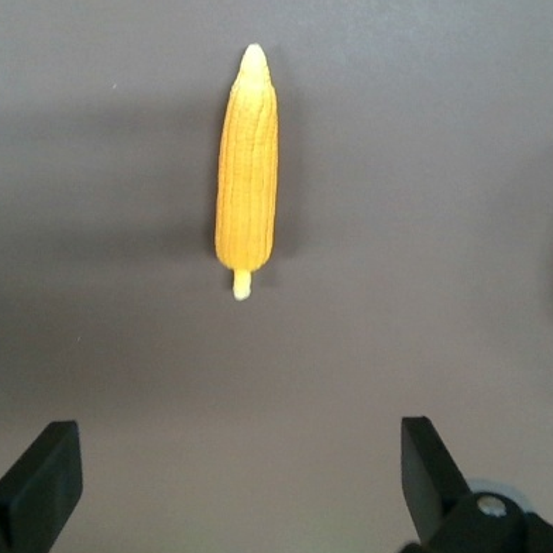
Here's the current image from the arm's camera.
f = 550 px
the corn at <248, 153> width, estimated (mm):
45
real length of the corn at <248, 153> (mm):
215
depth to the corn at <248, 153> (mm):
430
